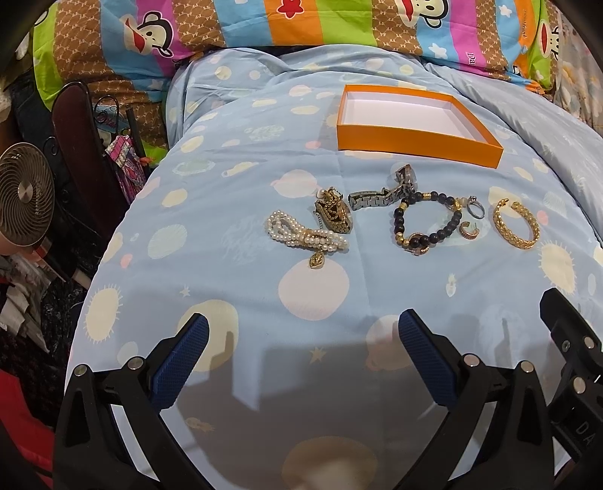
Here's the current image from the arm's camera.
* **camera-to-pixel <193, 338> distance:** 93mm
* **Euclidean distance pixel <155, 291> to pixel <308, 173>:** 184mm
* **more distant: pixel <308, 173> or pixel <182, 159>:** pixel <182, 159>
* **depth reading for pixel <337, 326>:** 132mm
* **distance camera to pixel <470, 313>:** 118mm
